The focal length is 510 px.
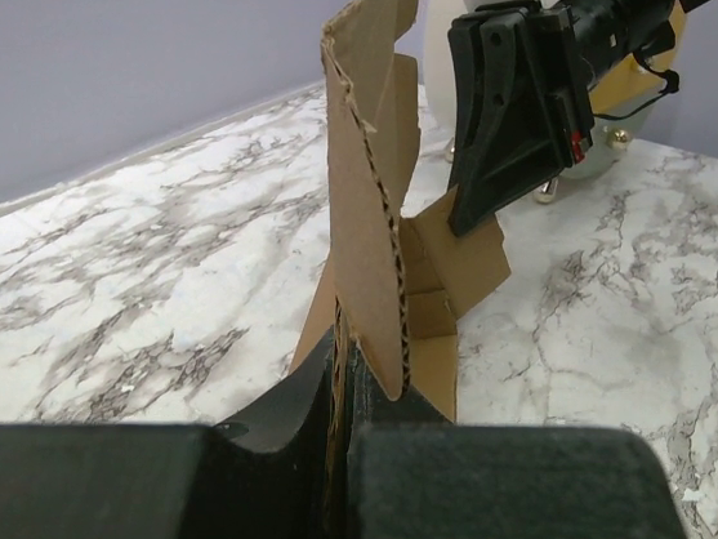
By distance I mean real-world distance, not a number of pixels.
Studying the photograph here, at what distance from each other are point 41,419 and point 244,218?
25.4cm

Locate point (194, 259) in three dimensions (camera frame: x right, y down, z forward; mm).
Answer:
(-149, -9, 463)

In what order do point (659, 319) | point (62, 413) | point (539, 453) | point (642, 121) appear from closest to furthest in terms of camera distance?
point (539, 453)
point (62, 413)
point (659, 319)
point (642, 121)

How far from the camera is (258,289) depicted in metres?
0.428

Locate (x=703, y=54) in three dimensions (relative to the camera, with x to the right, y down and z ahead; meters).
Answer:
(0.427, -0.266, 0.607)

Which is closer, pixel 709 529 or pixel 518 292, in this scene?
pixel 709 529

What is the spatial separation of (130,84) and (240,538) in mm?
689

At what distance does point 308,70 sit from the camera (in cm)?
84.5

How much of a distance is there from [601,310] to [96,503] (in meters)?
0.425

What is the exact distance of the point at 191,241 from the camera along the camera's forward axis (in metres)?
0.486

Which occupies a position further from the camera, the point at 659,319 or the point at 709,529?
the point at 659,319

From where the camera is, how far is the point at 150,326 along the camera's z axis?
1.297 ft

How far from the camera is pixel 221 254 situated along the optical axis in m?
0.468

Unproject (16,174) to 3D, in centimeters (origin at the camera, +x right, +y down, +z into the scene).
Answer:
(-37.6, -10.4, 56.2)

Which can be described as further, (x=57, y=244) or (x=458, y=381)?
(x=57, y=244)

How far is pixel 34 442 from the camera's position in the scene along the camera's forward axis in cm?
3.4

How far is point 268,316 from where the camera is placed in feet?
1.318

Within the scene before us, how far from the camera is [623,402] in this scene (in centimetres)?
32.8

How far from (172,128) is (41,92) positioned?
162mm

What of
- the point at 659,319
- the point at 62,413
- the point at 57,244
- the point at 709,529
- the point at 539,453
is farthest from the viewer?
the point at 57,244

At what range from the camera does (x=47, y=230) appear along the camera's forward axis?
50.7 centimetres

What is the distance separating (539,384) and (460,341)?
64mm

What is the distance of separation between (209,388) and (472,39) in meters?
0.278
